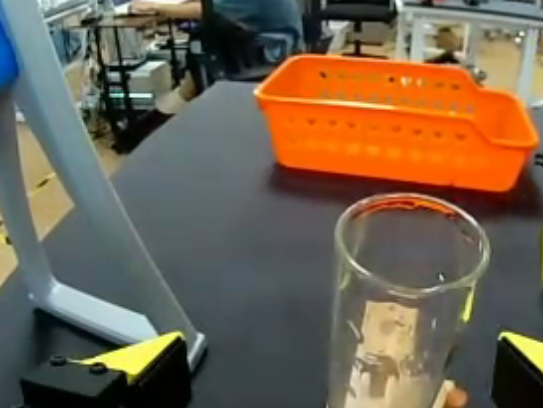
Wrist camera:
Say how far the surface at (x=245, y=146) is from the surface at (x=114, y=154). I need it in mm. 1917 mm
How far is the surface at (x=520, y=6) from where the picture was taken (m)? 1.505 m
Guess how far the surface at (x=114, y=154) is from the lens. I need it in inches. 87.8 in
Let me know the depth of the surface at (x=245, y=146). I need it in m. 0.522 m
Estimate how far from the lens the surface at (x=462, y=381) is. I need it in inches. 9.4 in
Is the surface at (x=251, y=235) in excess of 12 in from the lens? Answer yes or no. yes
